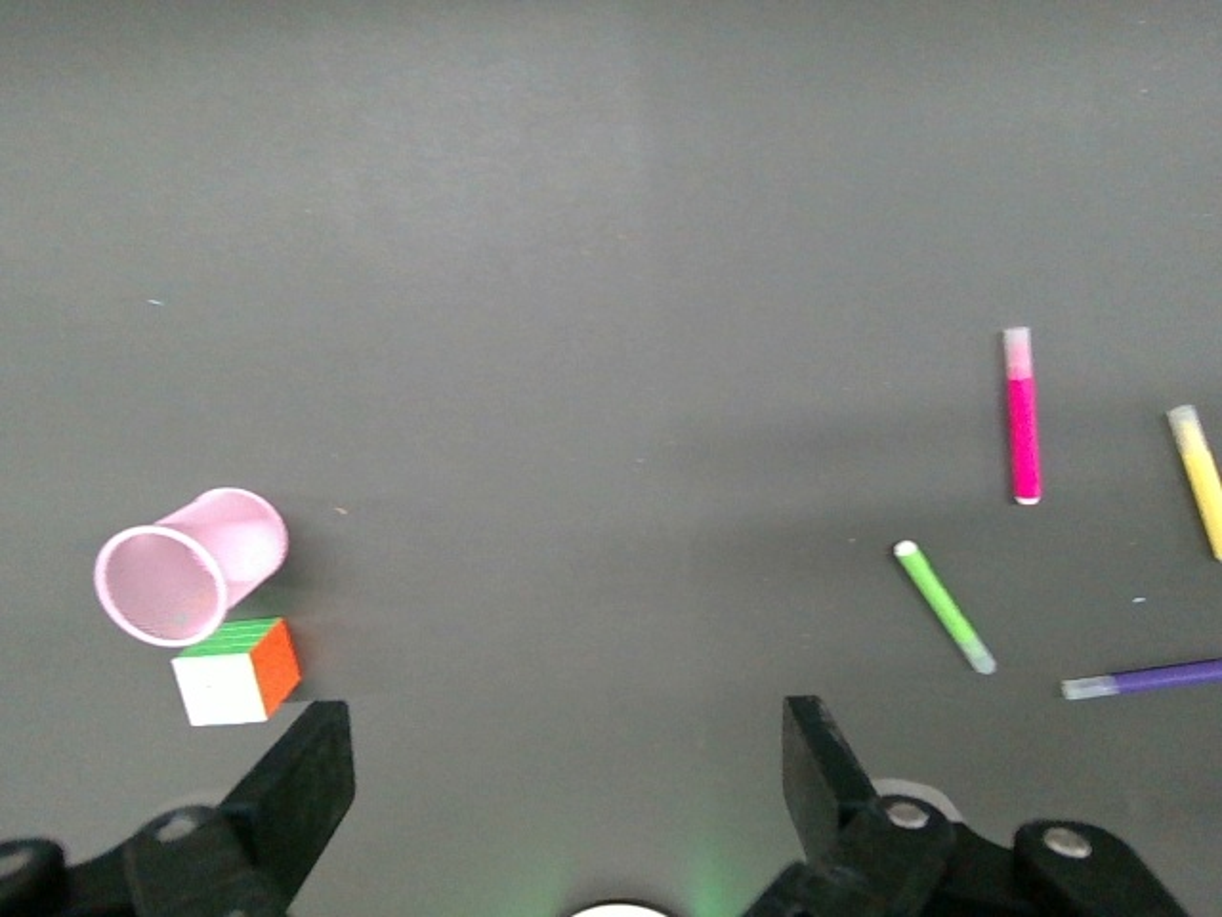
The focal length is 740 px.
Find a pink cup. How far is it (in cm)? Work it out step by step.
Position in the image: (172, 577)
Opposite edges: (170, 515), (221, 624)
Size in the image = √((221 - 170)² + (624 - 515)²) = 120 px
Physical size ≈ 8.4 cm
Distance = focal length × physical size / size in the image = 740 × 8.4 / 120 = 51.8 cm
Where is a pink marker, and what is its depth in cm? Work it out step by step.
Position in the image: (1020, 377)
Opposite edges: (1018, 327), (1027, 503)
Size in the image = √((1027 - 1018)² + (503 - 327)²) = 176 px
Physical size ≈ 13.0 cm
Distance = focal length × physical size / size in the image = 740 × 13.0 / 176 = 54.7 cm
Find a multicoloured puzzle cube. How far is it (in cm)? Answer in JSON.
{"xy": [239, 673], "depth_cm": 55.6}
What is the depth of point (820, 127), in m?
0.492
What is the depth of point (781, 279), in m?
0.520
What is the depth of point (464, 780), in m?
0.646
